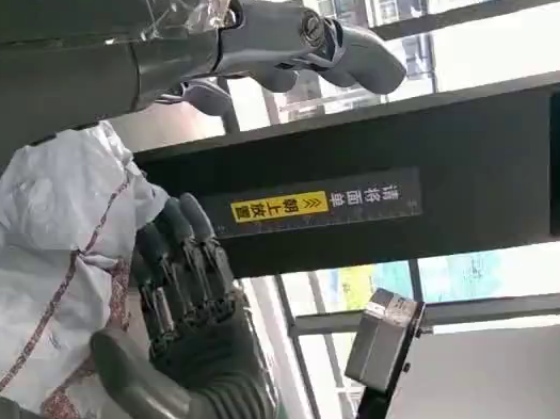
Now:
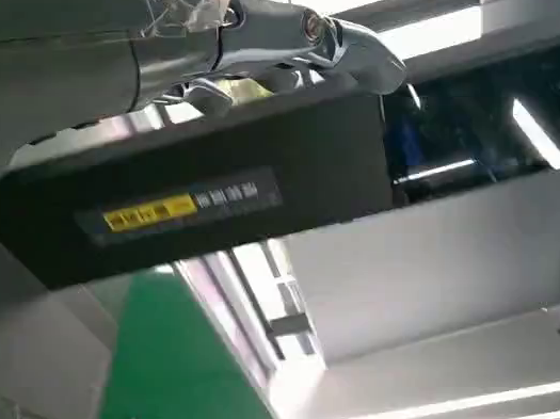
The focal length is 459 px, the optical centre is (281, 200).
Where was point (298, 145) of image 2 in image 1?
[453, 145]
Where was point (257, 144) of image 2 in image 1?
[409, 139]
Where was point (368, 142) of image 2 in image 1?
[533, 150]
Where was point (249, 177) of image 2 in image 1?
[390, 178]
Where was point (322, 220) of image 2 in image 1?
[464, 241]
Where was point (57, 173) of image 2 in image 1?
[199, 149]
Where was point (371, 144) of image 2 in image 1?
[536, 153]
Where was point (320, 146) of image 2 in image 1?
[477, 150]
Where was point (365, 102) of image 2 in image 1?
[537, 102]
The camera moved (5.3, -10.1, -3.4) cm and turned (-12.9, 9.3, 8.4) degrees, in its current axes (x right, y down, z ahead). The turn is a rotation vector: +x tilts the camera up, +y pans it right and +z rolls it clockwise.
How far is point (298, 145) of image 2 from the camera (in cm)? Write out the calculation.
In image 1: (453, 145)
Lens distortion: small
Without the rotation = (453, 145) rotated by (12.9, -9.3, -8.4) degrees = (362, 21)
Disparity in y = 21 - 145 = -124 px
Pixels from centre = 21 - 200 = -179 px
Depth = (focal length * move down - pixels from centre * move ahead) / disparity = (459 * (-10.1) - (-179) * (-3.4)) / (-124) = (-4635.9 - 608.6) / (-124) = -5244.5 / (-124) = 42.3 cm
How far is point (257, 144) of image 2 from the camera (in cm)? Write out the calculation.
In image 1: (409, 139)
Lens distortion: small
Without the rotation = (409, 139) rotated by (12.9, -9.3, -8.4) degrees = (319, 19)
Disparity in y = 19 - 144 = -125 px
Pixels from centre = 19 - 200 = -181 px
Depth = (focal length * move down - pixels from centre * move ahead) / disparity = (459 * (-10.1) - (-181) * (-3.4)) / (-125) = (-4635.9 - 615.4) / (-125) = -5251.3 / (-125) = 42.0 cm
